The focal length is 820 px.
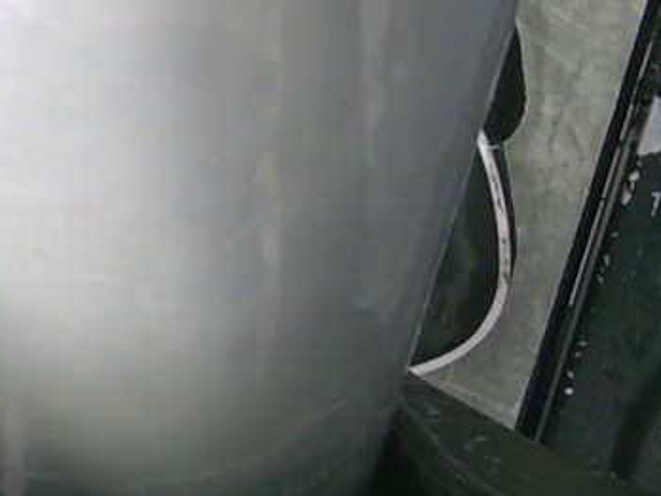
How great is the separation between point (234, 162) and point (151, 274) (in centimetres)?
1.2

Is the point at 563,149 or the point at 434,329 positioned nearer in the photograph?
the point at 434,329

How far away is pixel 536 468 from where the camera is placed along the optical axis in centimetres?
8.6

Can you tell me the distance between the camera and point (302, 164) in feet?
0.20

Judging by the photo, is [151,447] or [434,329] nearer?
[151,447]

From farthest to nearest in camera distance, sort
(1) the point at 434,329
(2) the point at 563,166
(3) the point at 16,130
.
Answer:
1. (2) the point at 563,166
2. (1) the point at 434,329
3. (3) the point at 16,130

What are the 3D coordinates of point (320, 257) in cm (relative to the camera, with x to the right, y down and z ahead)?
(-0.1, 0.1, 6.8)

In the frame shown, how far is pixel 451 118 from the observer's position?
69 millimetres

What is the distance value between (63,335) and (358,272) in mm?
25

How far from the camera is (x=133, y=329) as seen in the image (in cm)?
6.6

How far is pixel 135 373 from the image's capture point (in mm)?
68

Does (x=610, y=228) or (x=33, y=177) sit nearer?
(x=33, y=177)

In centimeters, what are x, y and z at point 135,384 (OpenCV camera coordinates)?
(-1.7, 1.2, 6.9)

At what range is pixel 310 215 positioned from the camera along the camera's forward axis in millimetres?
65

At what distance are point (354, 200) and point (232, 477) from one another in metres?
0.03

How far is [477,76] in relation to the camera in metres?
0.07

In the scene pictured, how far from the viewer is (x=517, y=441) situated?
0.10 m

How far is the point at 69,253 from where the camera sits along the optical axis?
61 millimetres

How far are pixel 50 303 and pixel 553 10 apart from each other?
26.2 cm

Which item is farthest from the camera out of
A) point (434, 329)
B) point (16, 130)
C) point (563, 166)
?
point (563, 166)

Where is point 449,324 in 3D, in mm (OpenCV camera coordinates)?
(35, 23, 265)

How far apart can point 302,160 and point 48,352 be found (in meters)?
0.03
